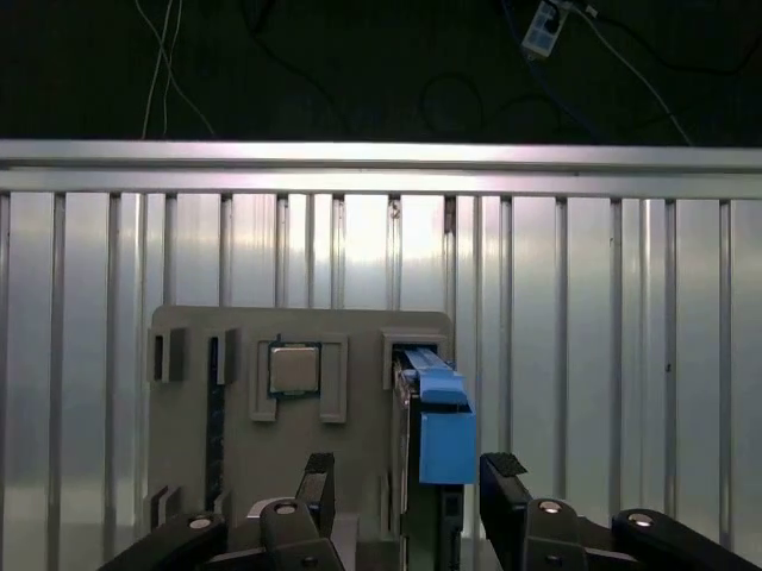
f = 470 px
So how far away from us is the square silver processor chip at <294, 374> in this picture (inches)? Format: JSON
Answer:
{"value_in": 12.5}
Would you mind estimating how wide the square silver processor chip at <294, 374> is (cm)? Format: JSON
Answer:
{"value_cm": 3.2}
